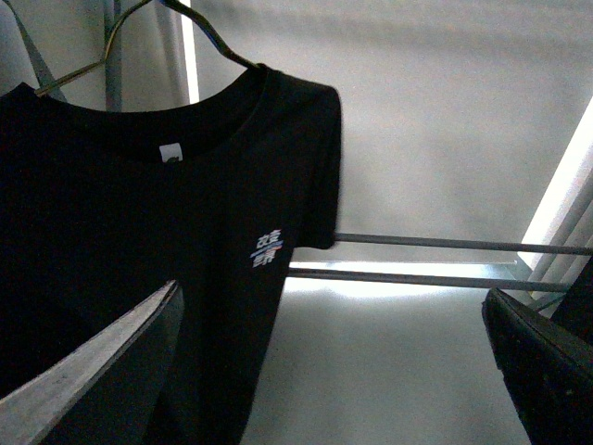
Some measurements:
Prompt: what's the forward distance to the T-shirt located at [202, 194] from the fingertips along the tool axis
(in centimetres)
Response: 19.8cm

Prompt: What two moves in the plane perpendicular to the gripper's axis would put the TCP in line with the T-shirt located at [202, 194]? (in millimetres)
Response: 87mm left, 61mm down

